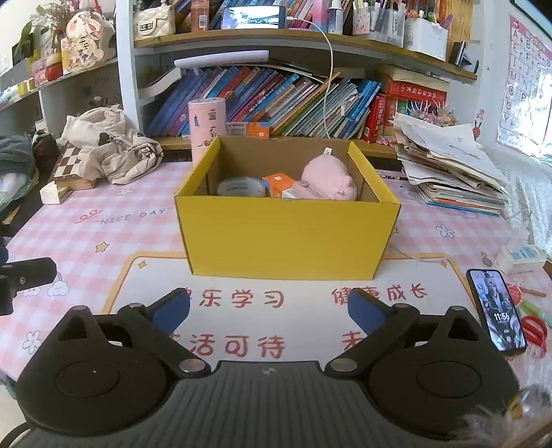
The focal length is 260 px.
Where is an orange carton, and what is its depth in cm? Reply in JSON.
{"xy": [276, 182], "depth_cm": 41.5}
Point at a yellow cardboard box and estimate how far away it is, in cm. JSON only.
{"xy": [233, 237], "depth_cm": 28.0}
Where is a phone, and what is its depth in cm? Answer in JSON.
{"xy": [236, 17], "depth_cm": 45.7}
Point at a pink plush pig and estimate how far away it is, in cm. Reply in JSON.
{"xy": [326, 174], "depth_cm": 37.6}
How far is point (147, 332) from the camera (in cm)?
6.9
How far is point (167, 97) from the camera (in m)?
0.62
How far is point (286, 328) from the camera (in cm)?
26.5
